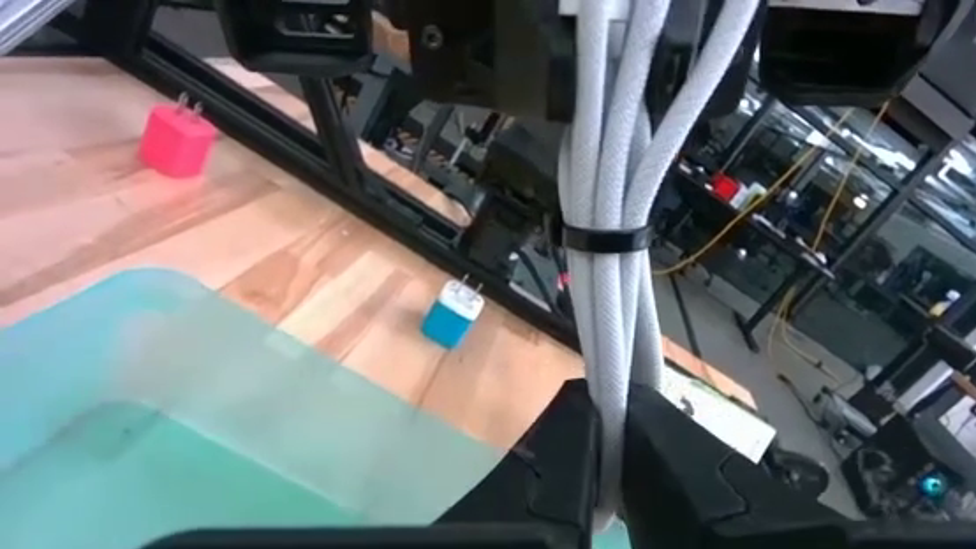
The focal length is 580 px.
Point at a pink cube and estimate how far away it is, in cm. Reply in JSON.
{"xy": [173, 138], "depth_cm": 39.4}
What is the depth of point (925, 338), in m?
3.55
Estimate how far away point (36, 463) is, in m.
0.21
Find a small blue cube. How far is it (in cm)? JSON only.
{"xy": [453, 314], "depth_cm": 42.8}
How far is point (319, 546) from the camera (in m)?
0.03
